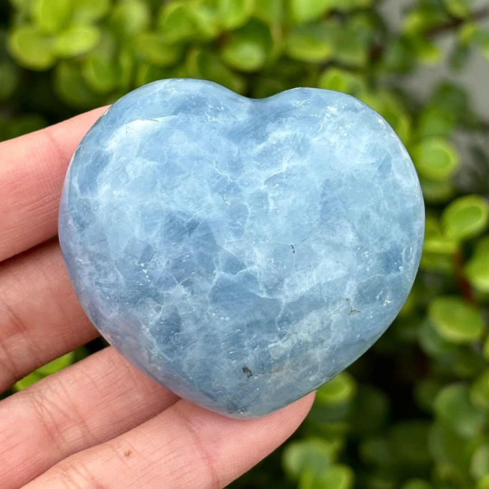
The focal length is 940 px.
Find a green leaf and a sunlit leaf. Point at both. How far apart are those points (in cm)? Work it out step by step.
Green leaf: pixel (213, 69), depth ~ 20.1 cm
Sunlit leaf: pixel (455, 319), depth ~ 20.3 cm
Gap in the image plane ~ 7.5 cm
Depth gap = 20.3 - 20.1 = 0.2 cm
Total distance = sqrt(gap in the image plane**2 + depth gap**2) = sqrt(7.5**2 + 0.2**2) = 7.5 cm
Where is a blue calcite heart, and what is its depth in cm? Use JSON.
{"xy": [240, 238], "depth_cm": 16.7}
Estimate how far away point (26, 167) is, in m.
0.194
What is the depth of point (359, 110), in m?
0.175
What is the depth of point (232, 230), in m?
0.167
